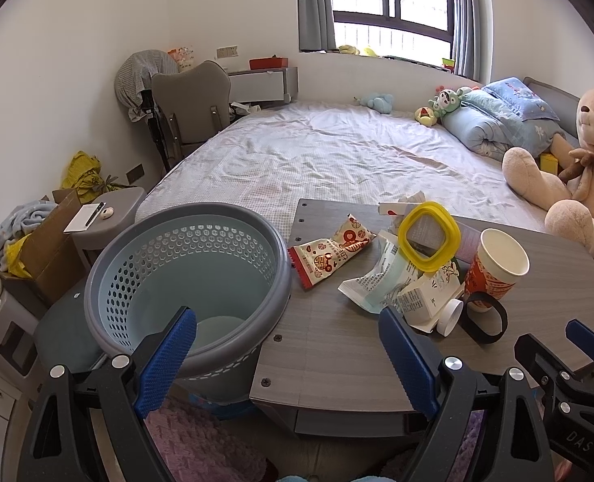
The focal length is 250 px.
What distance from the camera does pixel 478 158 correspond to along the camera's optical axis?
938 millimetres

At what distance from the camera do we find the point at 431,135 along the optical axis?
1113mm

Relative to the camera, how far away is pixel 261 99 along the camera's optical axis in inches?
51.21

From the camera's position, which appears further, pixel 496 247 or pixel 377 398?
pixel 496 247

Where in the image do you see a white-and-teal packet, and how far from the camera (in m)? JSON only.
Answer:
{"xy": [375, 284], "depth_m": 0.242}

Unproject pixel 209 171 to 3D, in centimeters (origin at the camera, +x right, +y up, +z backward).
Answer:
(-27.1, 21.9, -73.0)

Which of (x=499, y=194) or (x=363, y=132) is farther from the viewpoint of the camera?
(x=363, y=132)

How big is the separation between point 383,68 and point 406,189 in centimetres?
134.0

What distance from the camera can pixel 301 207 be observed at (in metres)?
0.40

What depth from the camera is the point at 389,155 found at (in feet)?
2.73

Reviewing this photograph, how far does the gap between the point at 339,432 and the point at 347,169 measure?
685 millimetres

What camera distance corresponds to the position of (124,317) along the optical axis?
0.932ft

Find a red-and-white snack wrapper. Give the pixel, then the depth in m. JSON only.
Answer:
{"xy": [330, 251], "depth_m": 0.291}

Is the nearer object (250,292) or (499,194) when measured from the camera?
(250,292)

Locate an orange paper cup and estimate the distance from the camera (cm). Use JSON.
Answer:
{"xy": [497, 264], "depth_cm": 18.9}

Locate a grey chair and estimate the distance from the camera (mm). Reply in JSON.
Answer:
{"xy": [192, 101], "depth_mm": 1121}

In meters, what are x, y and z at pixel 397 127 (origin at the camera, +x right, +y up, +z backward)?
(0.534, 0.604, -1.153)

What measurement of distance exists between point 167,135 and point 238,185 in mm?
1084

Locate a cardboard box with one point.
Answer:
(48,248)

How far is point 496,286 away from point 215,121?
1.41 metres

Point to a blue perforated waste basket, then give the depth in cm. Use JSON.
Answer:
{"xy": [188, 279], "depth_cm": 41.9}

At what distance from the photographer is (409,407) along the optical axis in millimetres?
168

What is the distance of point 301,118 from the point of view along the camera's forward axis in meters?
1.20
